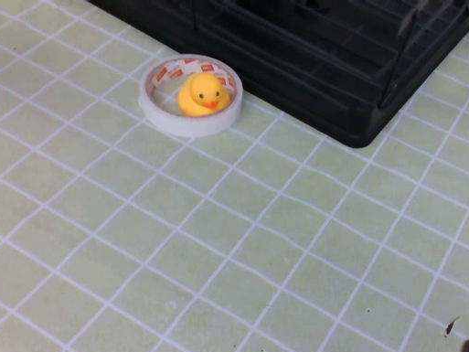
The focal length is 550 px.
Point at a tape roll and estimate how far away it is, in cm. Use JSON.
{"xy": [191, 126], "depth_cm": 49.5}
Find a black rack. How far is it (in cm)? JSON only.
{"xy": [355, 54], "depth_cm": 58.0}
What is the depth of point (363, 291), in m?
0.429
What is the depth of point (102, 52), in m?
0.547
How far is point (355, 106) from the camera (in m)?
0.497
